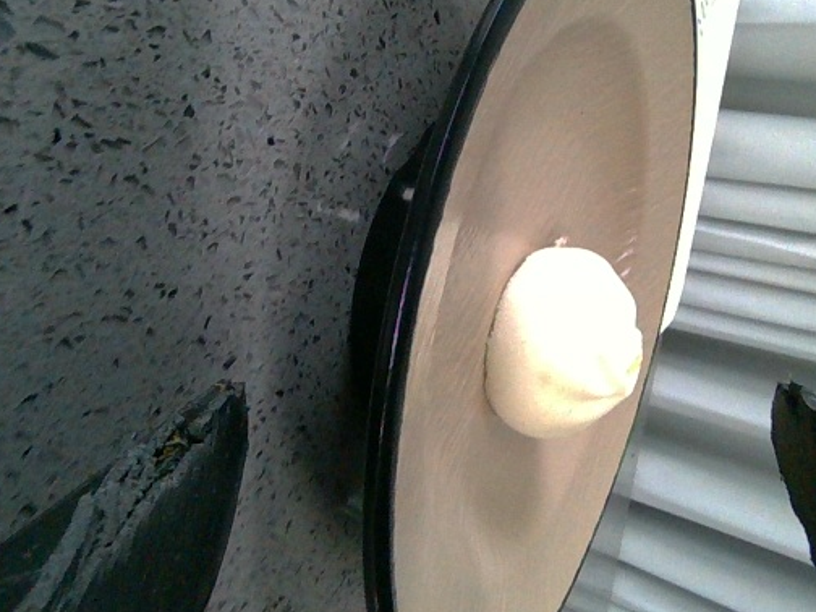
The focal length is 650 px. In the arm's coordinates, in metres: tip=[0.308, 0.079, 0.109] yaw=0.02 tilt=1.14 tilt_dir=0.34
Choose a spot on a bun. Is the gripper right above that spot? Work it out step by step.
Bun: at (567, 334)
Going straight down, the gripper lands at: (214, 337)
Offset right in the picture ≈ 0.074 m
Offset up in the picture ≈ -0.013 m
Picture right, in the arm's axes = (cos(yaw), sin(yaw)) = (cos(0.02), sin(0.02)) = (1.000, 0.020)
Picture up, in the arm's axes = (-sin(yaw), cos(yaw)) = (-0.020, 1.000)
Move = offset right × picture right + offset up × picture up = 0.074 × (1.000, 0.020) + (-0.013) × (-0.020, 1.000) = (0.074, -0.012) m
New position = tip + move = (0.308, 0.079) + (0.074, -0.012) = (0.382, 0.067) m
Distance to move = √(0.074² + (-0.012)²) = 0.075 m
Lined up (within 0.02 m)? 0.075 ≥ 0.02, so no
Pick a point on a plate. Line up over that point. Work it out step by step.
Plate: at (573, 102)
Going straight down, the gripper lands at: (214, 337)
Offset right in the picture ≈ 0.115 m
Offset up in the picture ≈ 0.047 m
Picture right, in the arm's axes = (cos(yaw), sin(yaw)) = (cos(0.02), sin(0.02)) = (1.000, 0.020)
Picture up, in the arm's axes = (-sin(yaw), cos(yaw)) = (-0.020, 1.000)
Move = offset right × picture right + offset up × picture up = 0.115 × (1.000, 0.020) + 0.047 × (-0.020, 1.000) = (0.114, 0.049) m
New position = tip + move = (0.308, 0.079) + (0.114, 0.049) = (0.422, 0.128) m
Distance to move = √(0.114² + 0.049²) = 0.124 m
Lined up already (within 0.02 m)? 0.124 ≥ 0.02, so no
